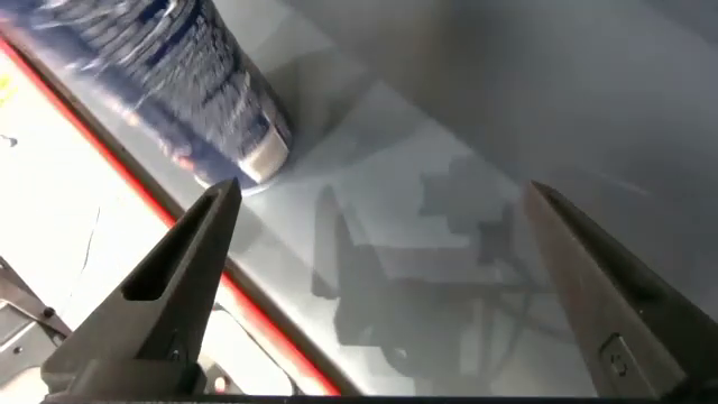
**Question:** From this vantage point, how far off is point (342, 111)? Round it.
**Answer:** approximately 10 in

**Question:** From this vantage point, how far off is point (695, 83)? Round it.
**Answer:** approximately 9 in

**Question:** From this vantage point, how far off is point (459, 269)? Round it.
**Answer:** approximately 8 in

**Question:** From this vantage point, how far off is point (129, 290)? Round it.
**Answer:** approximately 3 in

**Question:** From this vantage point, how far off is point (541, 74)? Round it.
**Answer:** approximately 10 in

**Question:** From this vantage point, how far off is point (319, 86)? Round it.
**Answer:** approximately 10 in

